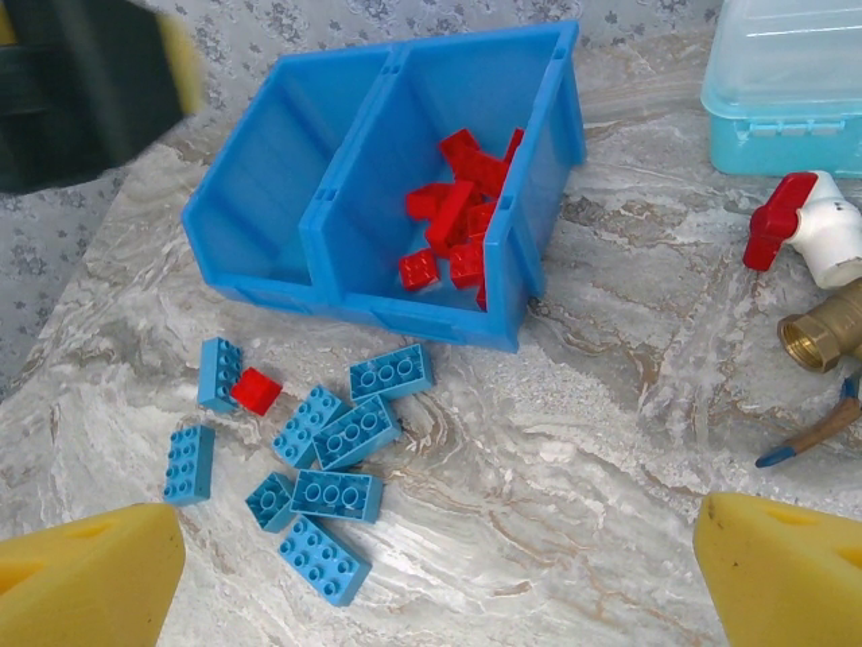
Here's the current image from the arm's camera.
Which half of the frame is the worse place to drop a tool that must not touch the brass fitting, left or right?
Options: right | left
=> right
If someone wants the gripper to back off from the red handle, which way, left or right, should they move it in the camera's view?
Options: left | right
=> left
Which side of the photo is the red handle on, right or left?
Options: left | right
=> right
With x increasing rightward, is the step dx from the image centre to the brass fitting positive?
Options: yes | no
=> yes
